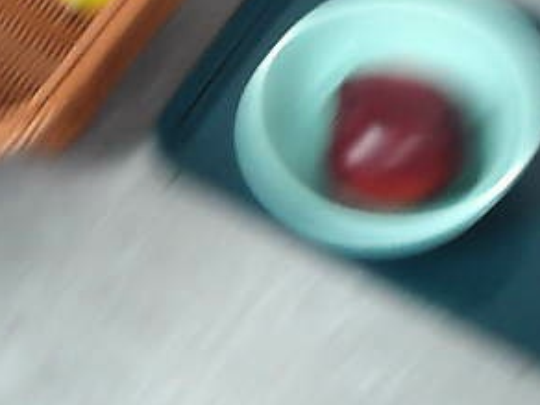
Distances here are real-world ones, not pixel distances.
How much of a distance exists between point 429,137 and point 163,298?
14.4 centimetres

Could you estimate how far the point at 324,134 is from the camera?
0.406m

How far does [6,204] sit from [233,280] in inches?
5.34

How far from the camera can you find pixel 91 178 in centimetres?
43.5

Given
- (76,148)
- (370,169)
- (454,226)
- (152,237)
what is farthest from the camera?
(76,148)

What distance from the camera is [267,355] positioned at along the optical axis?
0.372m

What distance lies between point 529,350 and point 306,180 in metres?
0.122

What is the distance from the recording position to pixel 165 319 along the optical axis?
39.0cm

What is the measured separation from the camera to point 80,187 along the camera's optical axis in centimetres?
43.4

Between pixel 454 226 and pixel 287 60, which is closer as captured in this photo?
pixel 454 226

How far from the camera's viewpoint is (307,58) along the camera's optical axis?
0.394m

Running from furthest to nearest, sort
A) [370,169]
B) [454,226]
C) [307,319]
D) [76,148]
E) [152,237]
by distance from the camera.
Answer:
[76,148] → [152,237] → [307,319] → [370,169] → [454,226]

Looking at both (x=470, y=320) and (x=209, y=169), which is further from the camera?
(x=209, y=169)

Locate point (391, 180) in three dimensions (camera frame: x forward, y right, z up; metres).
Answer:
(0.355, 0.050, 0.009)

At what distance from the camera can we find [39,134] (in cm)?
38.3

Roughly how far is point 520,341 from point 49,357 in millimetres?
215

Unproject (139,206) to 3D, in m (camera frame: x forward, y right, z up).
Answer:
(0.422, -0.066, -0.002)

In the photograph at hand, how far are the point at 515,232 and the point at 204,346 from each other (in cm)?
14.7

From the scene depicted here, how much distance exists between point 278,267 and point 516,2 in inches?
7.00

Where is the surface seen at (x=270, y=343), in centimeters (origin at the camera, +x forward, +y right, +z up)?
(37.5, 0.1, -6.4)

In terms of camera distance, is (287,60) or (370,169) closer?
(370,169)

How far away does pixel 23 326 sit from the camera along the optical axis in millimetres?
402

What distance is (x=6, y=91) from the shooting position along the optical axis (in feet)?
1.513
